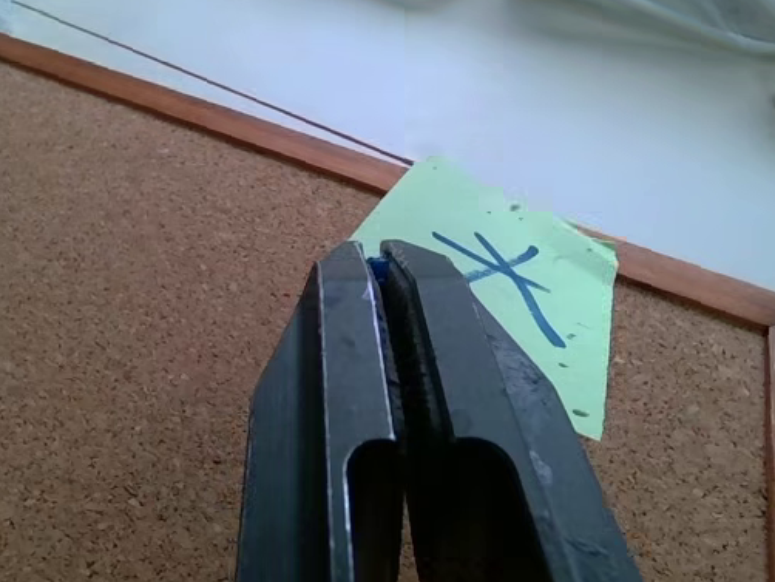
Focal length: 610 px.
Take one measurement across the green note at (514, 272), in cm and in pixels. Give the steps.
Real size ~ 9.4 cm
Opposite edges: (402, 177), (609, 353)
Size in the image = sqrt((609 - 402)**2 + (353 - 177)**2) = 272 px
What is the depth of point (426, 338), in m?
0.069
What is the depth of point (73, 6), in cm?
34.1
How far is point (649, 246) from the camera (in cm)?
21.1
